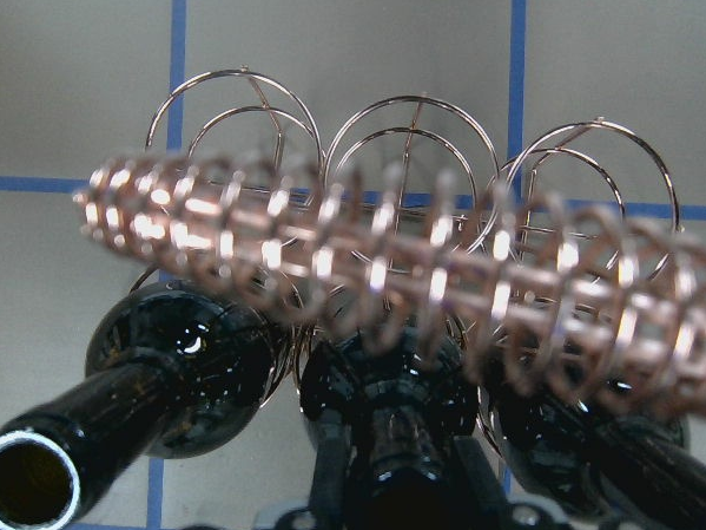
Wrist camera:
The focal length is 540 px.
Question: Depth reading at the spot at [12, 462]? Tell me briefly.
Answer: Looks like 12.2 centimeters.

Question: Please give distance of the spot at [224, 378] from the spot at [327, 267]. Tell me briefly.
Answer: roughly 8.1 centimeters

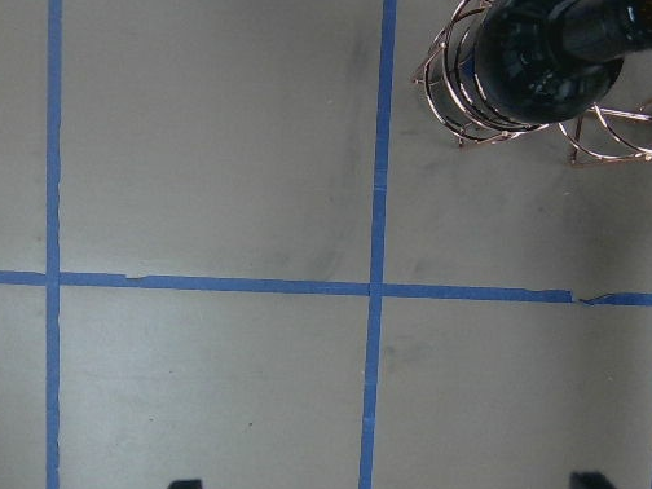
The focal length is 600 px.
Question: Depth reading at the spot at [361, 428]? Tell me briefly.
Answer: Looks like 46.5 centimeters.

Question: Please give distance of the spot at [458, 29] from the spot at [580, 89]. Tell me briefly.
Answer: roughly 18.4 centimeters

